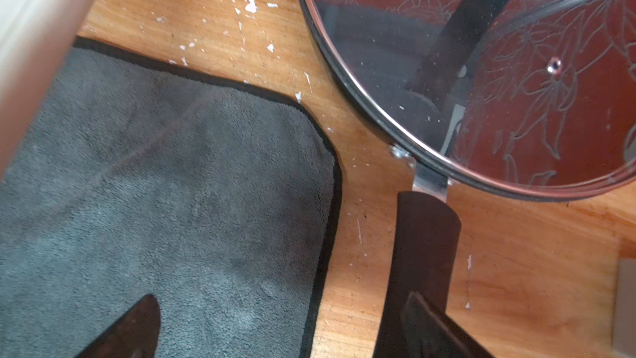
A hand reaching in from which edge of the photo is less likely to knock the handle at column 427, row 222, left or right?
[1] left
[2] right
1
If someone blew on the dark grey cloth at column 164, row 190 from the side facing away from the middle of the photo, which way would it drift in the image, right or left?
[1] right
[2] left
1
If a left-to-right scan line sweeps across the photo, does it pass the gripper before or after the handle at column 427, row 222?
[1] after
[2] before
2
